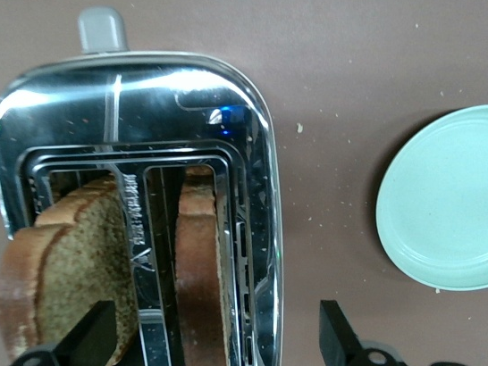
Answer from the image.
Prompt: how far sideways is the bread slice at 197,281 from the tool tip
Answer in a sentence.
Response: The side-to-side move that centers the gripper on the bread slice at 197,281 is 0.9 cm left.

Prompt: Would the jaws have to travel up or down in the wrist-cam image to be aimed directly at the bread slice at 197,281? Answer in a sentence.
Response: Aiming the end effector at the bread slice at 197,281 requires, in the camera image, a move up.

